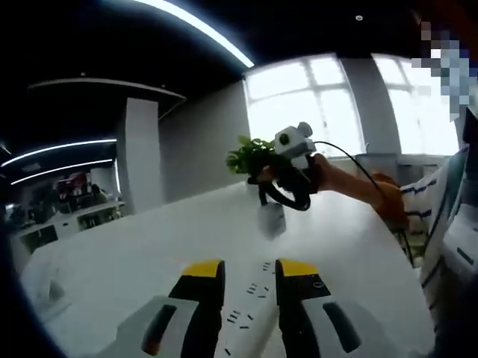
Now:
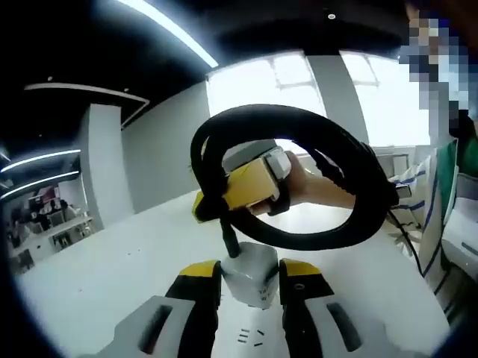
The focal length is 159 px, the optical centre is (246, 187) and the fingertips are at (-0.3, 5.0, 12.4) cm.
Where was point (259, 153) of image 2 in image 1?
[292, 155]
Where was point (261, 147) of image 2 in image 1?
[294, 149]
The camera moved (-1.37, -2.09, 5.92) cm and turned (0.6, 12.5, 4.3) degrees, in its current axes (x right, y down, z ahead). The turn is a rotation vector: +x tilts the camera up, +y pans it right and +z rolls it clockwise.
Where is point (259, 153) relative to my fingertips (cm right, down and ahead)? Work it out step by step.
Same point in image 1: (292, 155)
Lens distortion: too large to triangulate
Depth by eye ≈ 19.3 cm
Right of the camera = (x − centre x) × depth ÷ focal length = (259 − 246) × 19.3 ÷ 159 = 1.6 cm
Down from the camera = (y − centre y) × depth ÷ focal length = (153 − 187) × 19.3 ÷ 159 = -4.1 cm
From the fingertips = (right, down, depth) − fingertips = (1.6, -4.1, 19.3) − (-0.3, 5.0, 12.4) = (1.9, -9.1, 6.9) cm
Would the fingertips close on that exact spot? no
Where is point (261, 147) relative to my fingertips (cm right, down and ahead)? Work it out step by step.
Same point in image 1: (294, 149)
Lens distortion: too large to triangulate
Depth by eye ≈ 19.2 cm
Right of the camera ≈ 1.9 cm
Down from the camera ≈ -5.0 cm
From the fingertips = (right, down, depth) − fingertips = (1.9, -5.0, 19.2) − (-0.3, 5.0, 12.4) = (2.2, -10.0, 6.8) cm
Would the fingertips close on that exact spot? no
